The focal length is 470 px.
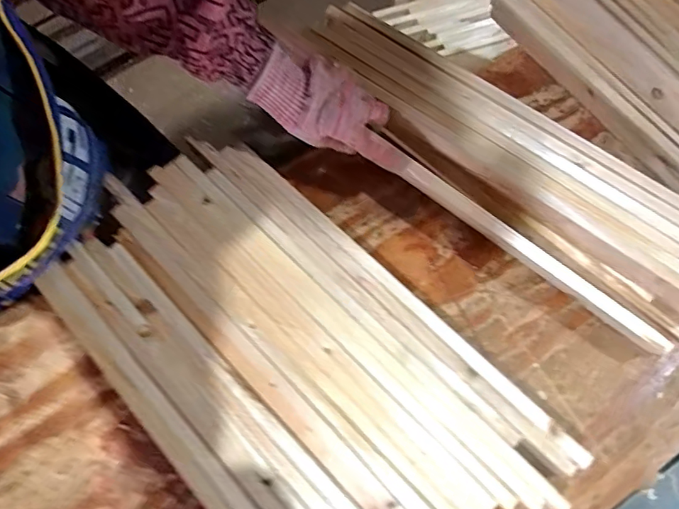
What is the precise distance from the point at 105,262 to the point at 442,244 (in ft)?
1.21

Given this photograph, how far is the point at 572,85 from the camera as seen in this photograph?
0.59 m

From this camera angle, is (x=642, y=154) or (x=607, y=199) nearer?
(x=607, y=199)

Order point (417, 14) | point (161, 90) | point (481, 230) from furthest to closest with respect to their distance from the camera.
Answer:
point (161, 90)
point (417, 14)
point (481, 230)

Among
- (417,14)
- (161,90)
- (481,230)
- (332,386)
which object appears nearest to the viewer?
(332,386)

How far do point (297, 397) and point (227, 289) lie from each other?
0.438ft

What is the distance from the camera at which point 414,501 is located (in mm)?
424

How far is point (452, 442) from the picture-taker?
43.9 centimetres

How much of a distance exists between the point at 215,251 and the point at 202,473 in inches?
8.51

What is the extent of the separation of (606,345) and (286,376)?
345 millimetres

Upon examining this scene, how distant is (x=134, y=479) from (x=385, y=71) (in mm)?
507

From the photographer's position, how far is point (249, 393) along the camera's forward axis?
18.41 inches

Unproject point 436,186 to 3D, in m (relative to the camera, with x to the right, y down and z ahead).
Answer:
(0.107, -0.075, 0.514)

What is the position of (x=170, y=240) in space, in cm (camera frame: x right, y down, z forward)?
(-18.1, -1.5, 53.0)

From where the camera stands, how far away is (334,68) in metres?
0.49

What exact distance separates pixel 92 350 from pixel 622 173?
57.3 centimetres

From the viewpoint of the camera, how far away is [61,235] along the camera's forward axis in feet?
1.59

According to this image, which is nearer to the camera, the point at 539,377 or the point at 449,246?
the point at 539,377

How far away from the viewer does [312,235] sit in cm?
52.2

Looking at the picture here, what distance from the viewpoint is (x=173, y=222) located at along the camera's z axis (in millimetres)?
537

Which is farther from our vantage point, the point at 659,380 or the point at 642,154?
the point at 642,154

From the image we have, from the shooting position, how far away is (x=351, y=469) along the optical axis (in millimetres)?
438

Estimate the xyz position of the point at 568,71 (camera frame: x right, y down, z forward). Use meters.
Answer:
(0.297, -0.238, 0.592)
